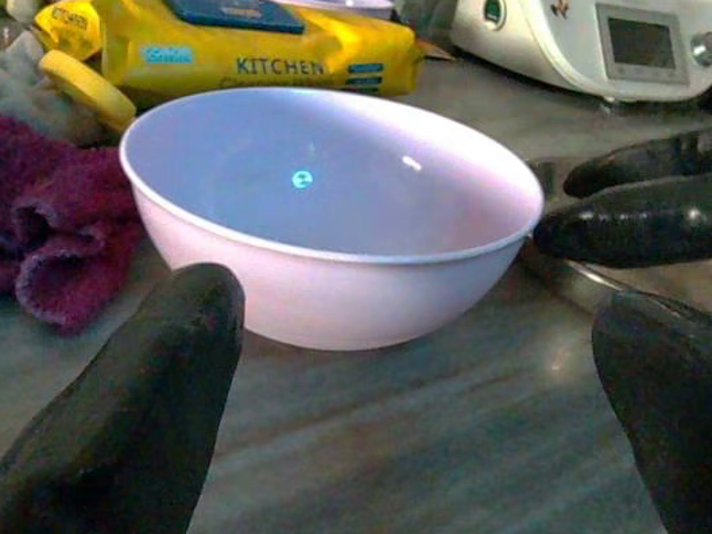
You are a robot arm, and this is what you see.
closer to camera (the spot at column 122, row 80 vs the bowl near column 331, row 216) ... the bowl near column 331, row 216
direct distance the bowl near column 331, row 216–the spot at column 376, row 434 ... 104 millimeters
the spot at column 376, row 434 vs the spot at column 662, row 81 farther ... the spot at column 662, row 81
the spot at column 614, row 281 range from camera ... 219 millimeters
